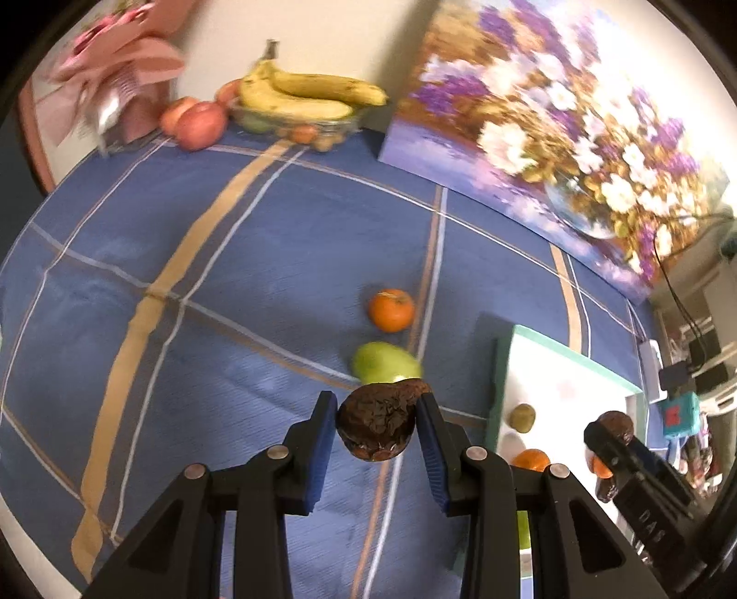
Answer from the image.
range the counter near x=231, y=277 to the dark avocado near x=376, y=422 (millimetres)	187
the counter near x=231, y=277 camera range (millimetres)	221
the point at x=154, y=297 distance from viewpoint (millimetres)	193
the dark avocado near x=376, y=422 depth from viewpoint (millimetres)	107
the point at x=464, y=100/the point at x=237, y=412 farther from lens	point at x=464, y=100
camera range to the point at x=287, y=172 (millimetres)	292
